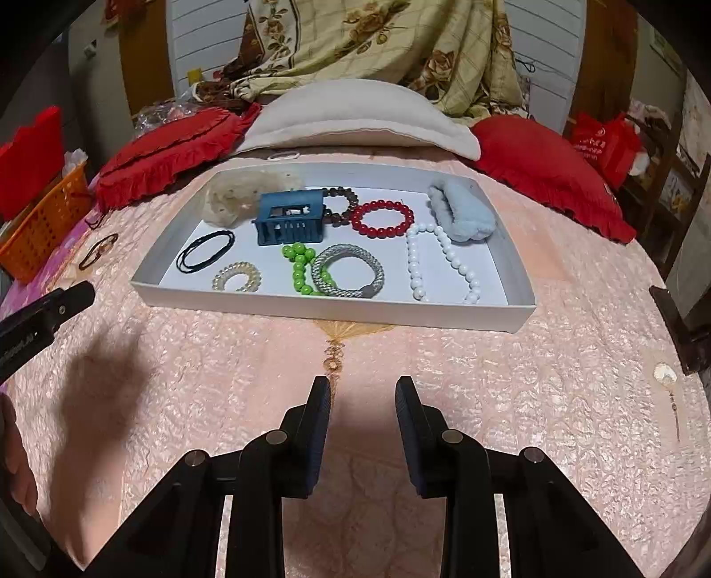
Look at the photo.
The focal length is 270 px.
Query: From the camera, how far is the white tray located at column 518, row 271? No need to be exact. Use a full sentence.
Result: From the viewpoint of this photo, the white tray located at column 518, row 271 is 20 cm away.
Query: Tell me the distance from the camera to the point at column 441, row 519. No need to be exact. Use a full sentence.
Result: In camera coordinates, the point at column 441, row 519 has a depth of 12 cm.
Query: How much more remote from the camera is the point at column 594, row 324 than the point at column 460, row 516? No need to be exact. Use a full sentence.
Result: Along the optical axis, the point at column 594, row 324 is offset behind the point at column 460, row 516 by 16 cm.
